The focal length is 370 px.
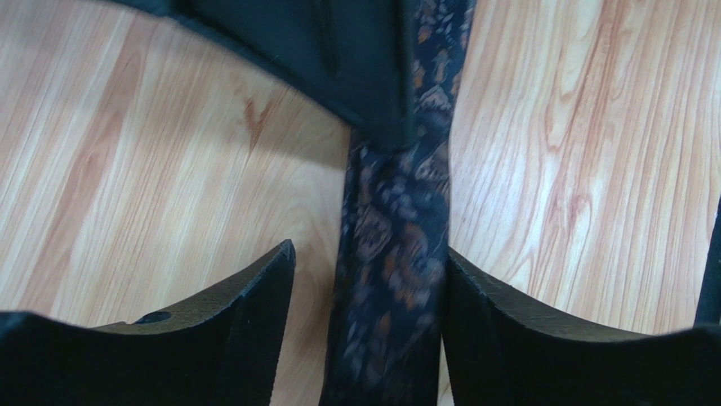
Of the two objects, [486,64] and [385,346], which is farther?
[486,64]

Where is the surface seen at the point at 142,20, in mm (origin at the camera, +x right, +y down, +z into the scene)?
(-103, -86, 167)

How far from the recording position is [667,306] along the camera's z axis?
151 millimetres

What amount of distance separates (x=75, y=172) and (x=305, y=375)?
133mm

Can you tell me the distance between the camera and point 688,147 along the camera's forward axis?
15.8 centimetres

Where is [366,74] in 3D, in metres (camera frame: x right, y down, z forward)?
(0.000, -0.039, 0.107)

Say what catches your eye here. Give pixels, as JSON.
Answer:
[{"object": "tie", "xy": [388, 203]}]

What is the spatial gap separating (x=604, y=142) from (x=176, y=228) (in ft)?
0.621

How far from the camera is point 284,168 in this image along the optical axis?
0.520 ft

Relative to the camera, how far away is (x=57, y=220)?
15.7 centimetres

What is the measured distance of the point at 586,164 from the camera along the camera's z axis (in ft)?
0.518

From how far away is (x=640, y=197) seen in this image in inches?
6.14

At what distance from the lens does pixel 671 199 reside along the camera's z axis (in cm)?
15.6

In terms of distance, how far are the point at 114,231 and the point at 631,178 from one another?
0.737 feet

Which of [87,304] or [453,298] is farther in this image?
[87,304]

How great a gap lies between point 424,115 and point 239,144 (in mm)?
82

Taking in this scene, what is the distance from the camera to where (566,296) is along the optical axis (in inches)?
5.96
